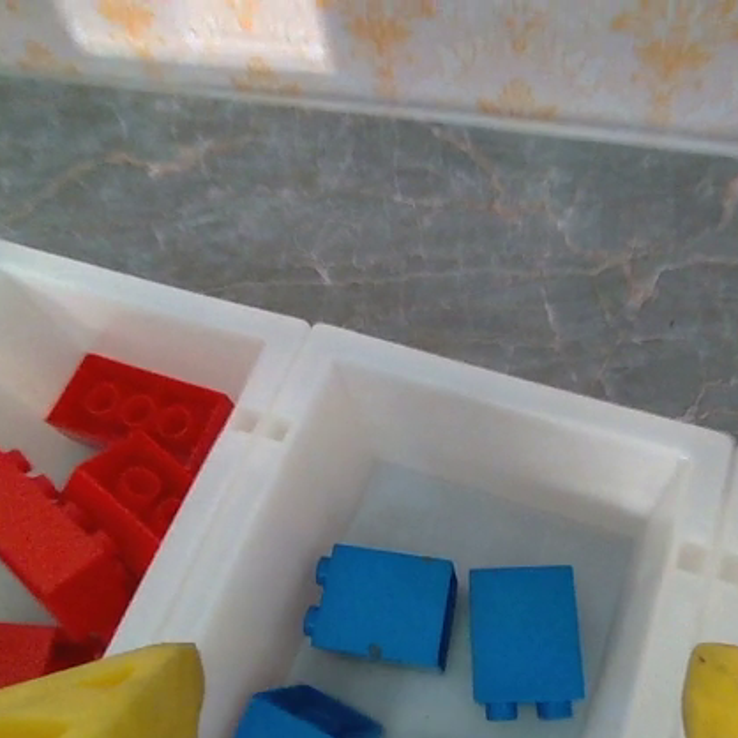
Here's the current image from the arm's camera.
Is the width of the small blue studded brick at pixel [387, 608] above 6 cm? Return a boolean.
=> False
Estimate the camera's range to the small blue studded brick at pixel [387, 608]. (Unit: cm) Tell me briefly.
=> The small blue studded brick at pixel [387, 608] appears at a camera distance of 20.7 cm.
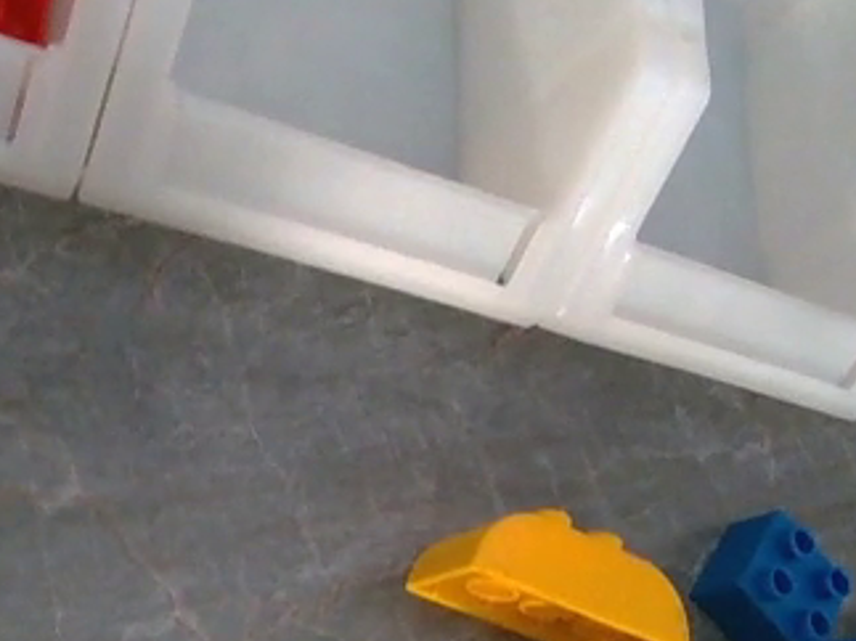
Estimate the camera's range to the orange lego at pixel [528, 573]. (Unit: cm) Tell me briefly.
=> The orange lego at pixel [528, 573] appears at a camera distance of 23.9 cm.
